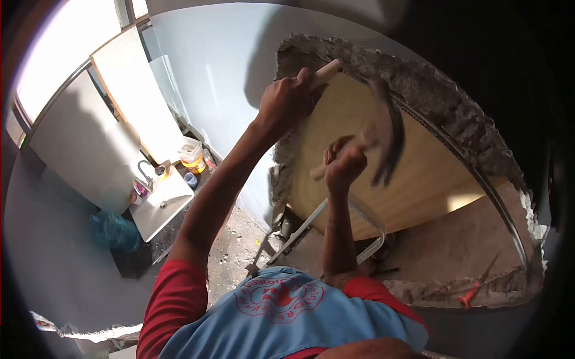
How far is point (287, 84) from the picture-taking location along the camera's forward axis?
0.252 meters

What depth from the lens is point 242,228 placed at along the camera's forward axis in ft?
6.578

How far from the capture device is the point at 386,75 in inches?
9.30

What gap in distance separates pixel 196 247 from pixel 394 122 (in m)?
0.339

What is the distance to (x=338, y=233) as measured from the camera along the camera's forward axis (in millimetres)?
373

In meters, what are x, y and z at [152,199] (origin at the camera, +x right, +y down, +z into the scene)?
(-1.016, 0.106, 1.188)

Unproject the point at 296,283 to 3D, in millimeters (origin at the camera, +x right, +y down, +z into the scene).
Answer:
(37, 240, 405)

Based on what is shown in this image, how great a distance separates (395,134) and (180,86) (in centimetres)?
111.1

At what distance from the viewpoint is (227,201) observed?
11.70 inches

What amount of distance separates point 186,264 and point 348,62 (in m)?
0.440

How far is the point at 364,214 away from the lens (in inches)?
21.20

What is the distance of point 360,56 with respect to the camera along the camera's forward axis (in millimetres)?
230

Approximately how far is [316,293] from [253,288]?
127mm

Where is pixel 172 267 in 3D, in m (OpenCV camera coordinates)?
(-0.164, 0.123, 0.224)

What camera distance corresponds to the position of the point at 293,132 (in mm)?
589

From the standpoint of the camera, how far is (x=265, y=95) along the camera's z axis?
283mm

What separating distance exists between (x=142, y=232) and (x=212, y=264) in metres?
0.941
